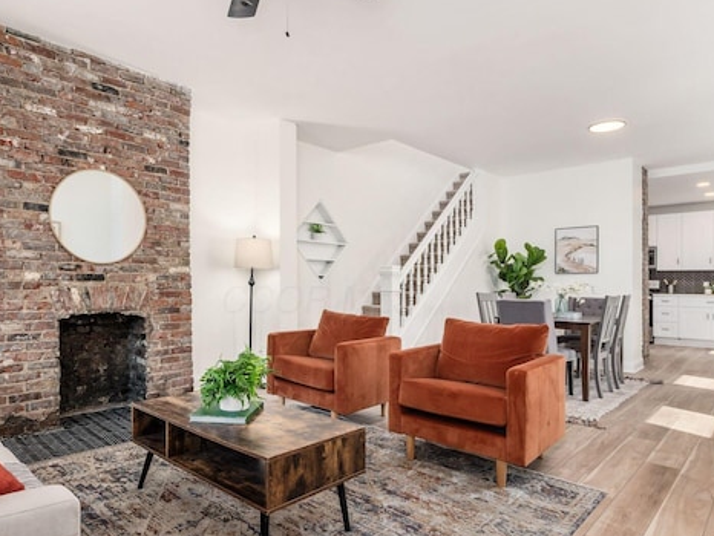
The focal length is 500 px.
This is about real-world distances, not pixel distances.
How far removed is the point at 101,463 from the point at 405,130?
13.9ft

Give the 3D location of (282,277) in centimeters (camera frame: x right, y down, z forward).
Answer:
(-76, 11, 492)

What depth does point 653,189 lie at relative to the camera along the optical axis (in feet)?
26.9

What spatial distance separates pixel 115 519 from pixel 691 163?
7787 mm

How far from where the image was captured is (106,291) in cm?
373

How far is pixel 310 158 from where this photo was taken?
19.3 feet

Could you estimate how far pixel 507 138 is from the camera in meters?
5.78

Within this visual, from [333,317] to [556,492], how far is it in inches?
86.5

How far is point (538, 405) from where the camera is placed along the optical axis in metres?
2.72

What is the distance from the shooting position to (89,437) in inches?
129

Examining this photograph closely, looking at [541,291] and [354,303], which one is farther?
[541,291]

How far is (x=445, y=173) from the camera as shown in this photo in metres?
7.66

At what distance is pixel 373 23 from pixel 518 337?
2.14 meters

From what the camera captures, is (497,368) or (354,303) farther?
(354,303)

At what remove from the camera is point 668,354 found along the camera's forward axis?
25.8 ft

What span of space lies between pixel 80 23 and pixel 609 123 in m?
4.71

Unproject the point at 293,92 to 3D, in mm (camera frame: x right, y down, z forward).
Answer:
(-560, -1498, 4326)

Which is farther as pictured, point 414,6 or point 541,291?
point 541,291

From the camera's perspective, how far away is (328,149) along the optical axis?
20.0 feet

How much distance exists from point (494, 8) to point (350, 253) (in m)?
3.59

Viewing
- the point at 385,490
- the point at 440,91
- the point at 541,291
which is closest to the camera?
the point at 385,490

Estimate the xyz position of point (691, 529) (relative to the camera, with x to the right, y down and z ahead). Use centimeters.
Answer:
(149, 117, 227)

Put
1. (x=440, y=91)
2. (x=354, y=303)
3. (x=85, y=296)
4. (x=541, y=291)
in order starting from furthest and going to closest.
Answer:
1. (x=541, y=291)
2. (x=354, y=303)
3. (x=440, y=91)
4. (x=85, y=296)
